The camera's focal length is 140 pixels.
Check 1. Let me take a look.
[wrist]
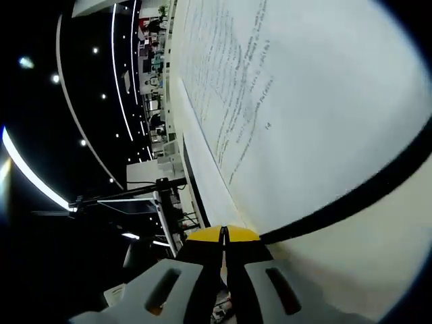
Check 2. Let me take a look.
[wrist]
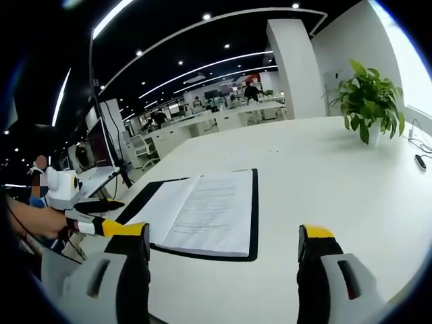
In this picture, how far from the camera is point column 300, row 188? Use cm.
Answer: 32 cm.
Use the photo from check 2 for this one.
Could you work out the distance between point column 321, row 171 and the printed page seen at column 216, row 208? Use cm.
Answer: 33 cm.
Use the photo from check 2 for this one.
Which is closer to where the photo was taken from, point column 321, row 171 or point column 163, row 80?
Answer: Point column 321, row 171.
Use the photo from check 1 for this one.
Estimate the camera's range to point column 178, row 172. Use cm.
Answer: 412 cm.
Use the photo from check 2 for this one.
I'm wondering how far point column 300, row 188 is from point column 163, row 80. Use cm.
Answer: 571 cm.
